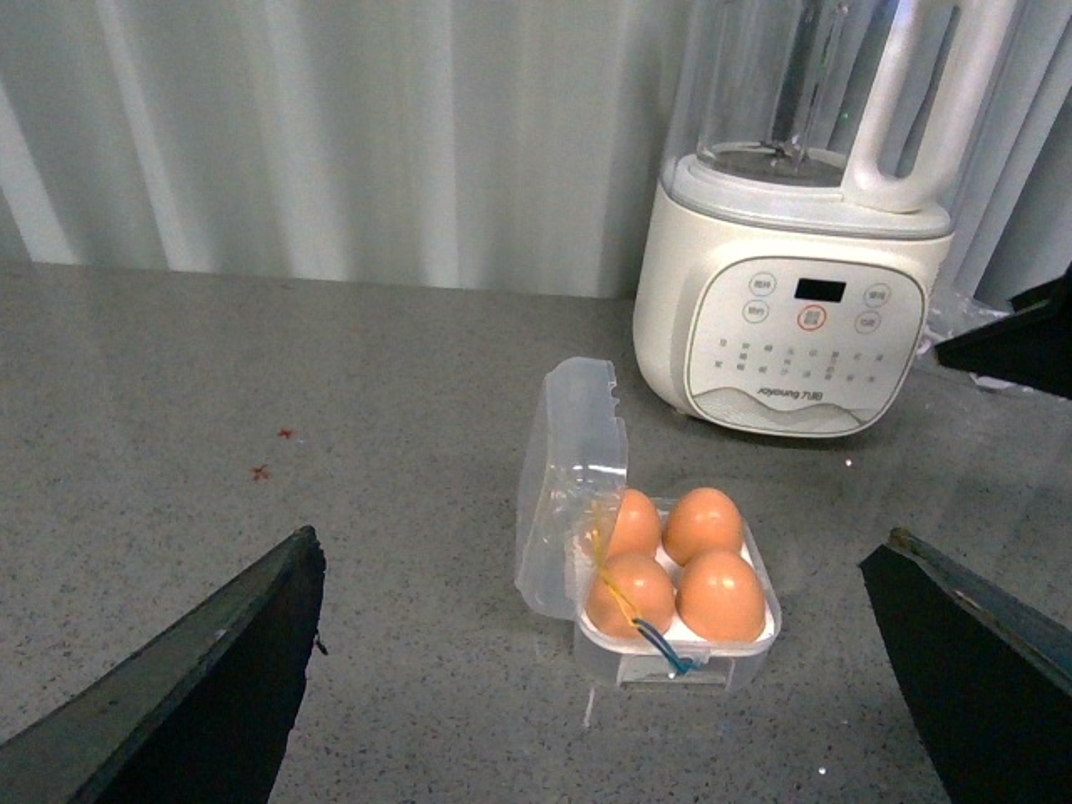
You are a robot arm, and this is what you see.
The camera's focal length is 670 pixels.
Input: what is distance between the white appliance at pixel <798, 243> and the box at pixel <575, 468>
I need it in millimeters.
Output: 247 mm
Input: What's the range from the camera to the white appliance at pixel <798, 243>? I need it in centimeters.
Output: 41.8 cm
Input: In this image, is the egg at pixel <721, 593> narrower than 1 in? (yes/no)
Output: no
